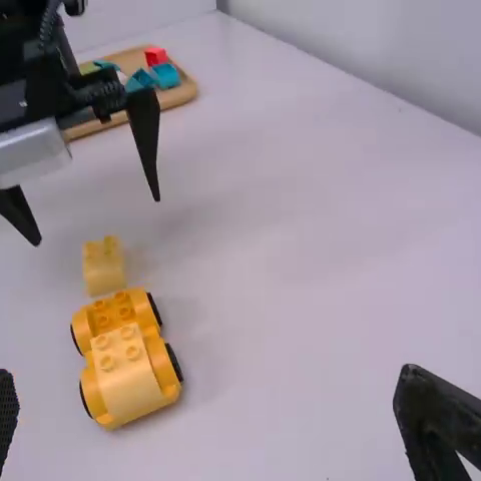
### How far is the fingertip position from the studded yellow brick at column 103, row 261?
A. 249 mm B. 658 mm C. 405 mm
A

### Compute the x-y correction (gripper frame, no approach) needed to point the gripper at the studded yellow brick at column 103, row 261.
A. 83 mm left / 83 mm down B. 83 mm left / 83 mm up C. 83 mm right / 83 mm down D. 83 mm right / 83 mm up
A

